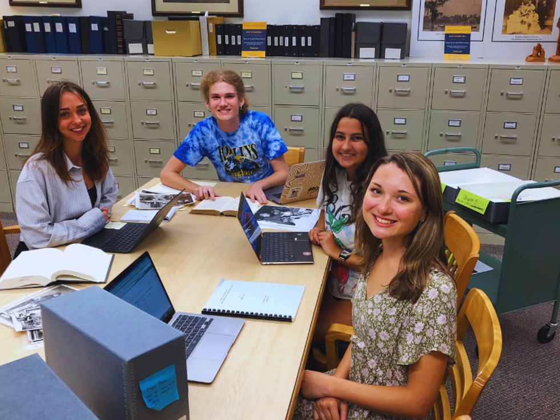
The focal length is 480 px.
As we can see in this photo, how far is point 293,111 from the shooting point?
12.4 feet

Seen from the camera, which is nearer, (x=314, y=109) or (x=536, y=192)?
(x=536, y=192)

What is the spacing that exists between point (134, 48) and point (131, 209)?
2284mm

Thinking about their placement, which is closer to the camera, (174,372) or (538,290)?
(174,372)

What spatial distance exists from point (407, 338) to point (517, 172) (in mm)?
2962

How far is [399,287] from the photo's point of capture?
45.0 inches

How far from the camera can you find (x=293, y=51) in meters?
3.85

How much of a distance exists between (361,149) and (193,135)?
3.70ft

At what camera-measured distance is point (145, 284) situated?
3.90 ft

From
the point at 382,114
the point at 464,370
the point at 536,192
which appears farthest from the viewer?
the point at 382,114

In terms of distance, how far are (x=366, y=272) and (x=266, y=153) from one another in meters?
1.42

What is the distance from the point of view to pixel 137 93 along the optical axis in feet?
12.8

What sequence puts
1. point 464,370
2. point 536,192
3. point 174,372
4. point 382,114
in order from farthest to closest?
point 382,114 > point 536,192 > point 464,370 > point 174,372

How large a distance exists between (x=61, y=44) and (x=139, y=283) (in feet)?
12.0

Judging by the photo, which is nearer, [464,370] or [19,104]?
[464,370]

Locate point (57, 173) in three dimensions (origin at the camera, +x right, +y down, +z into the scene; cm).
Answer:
(-87, -14, 189)

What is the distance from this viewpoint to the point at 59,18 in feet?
13.2

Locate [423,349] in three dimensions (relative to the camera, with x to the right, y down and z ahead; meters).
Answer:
(0.32, 0.31, 1.08)

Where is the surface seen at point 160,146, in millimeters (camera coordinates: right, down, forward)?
(-992, -529, 4011)

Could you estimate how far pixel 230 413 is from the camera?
3.19 ft

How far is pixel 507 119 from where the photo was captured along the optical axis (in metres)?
3.53

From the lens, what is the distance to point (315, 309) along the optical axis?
1.38 meters

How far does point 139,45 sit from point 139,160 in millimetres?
943
